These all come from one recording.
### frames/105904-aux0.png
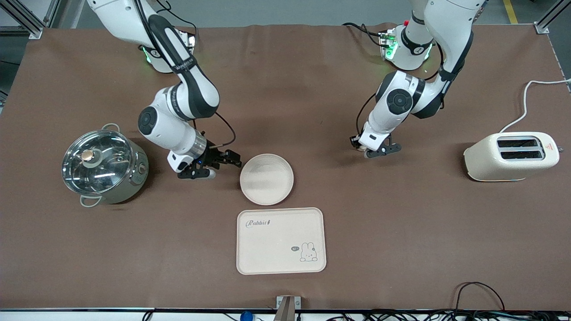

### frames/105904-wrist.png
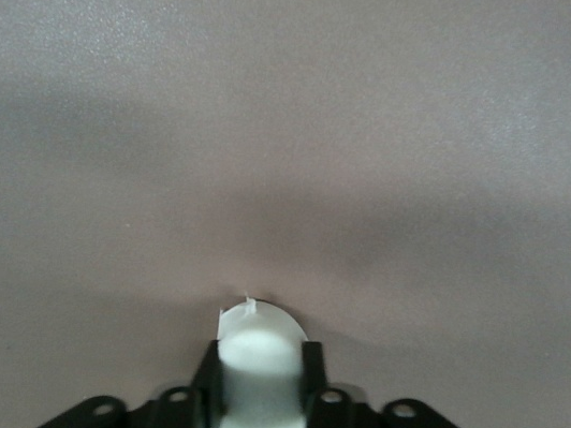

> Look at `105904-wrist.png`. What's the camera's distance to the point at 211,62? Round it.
14 cm
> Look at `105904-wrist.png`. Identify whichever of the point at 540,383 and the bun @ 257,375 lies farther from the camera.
The point at 540,383
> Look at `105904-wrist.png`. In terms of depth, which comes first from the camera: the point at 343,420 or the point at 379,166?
The point at 343,420
